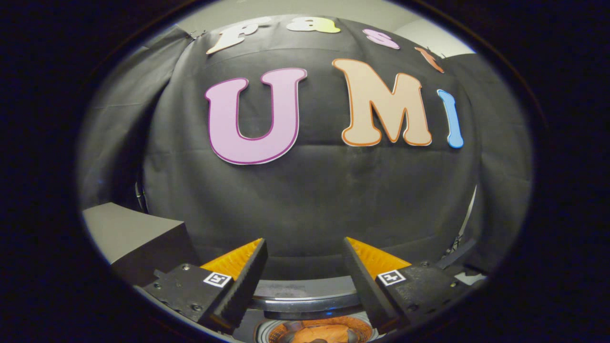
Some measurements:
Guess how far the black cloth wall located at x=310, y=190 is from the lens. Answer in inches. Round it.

11 in

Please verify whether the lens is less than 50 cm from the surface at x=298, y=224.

Yes

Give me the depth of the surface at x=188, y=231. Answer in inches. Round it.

11 in

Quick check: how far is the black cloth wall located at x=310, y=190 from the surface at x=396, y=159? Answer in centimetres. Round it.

19 cm

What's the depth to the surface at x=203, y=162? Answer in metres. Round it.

0.28 m

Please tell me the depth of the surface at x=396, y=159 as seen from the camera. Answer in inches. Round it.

11 in

